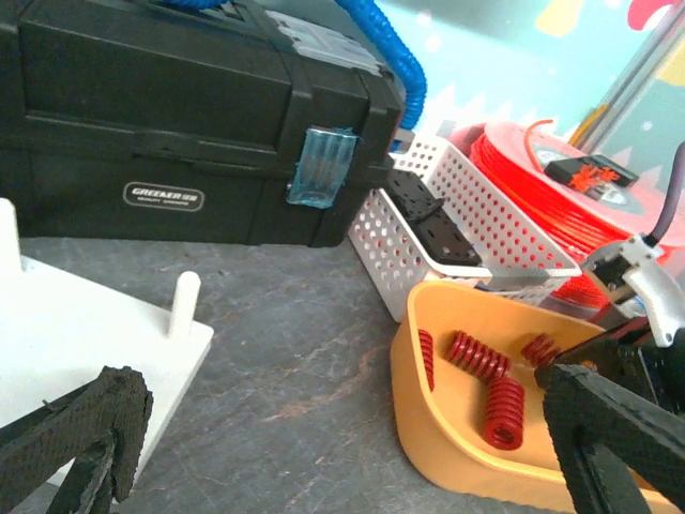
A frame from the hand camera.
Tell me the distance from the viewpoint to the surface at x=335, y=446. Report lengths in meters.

Somewhere near 0.284 meters.

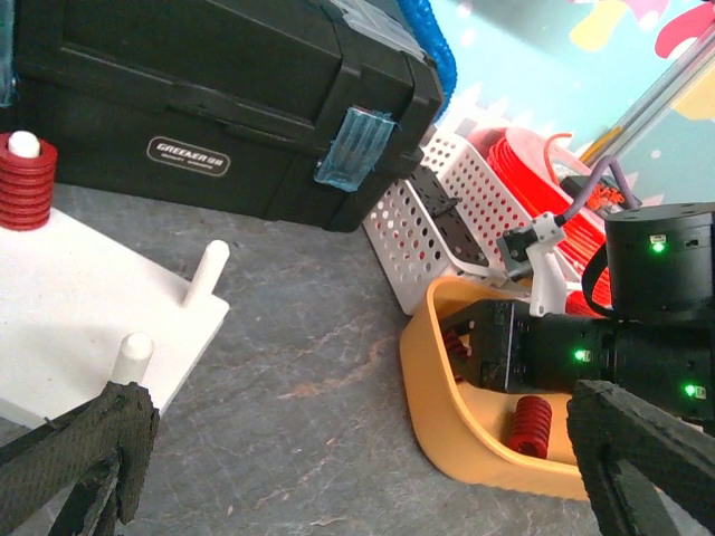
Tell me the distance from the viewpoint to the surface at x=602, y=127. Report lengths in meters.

Somewhere near 0.791 meters.

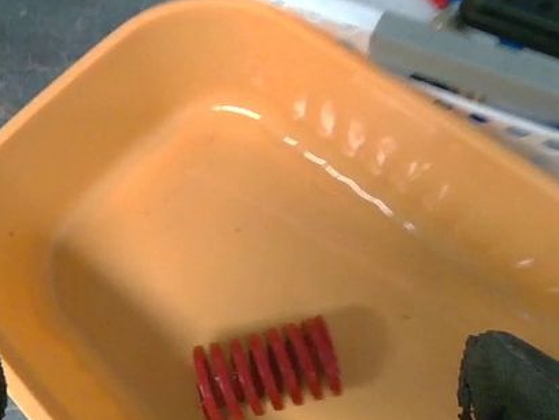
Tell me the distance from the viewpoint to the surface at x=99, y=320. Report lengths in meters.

Somewhere near 0.222 meters.

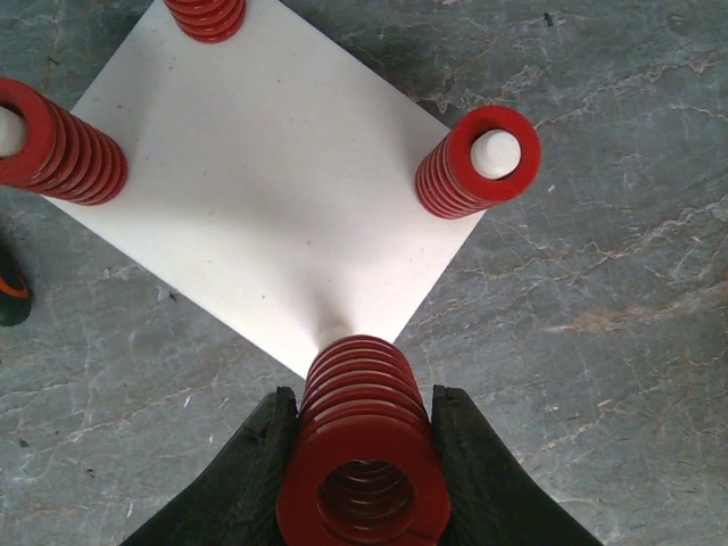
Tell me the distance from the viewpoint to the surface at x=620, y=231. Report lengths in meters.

Somewhere near 0.207 meters.

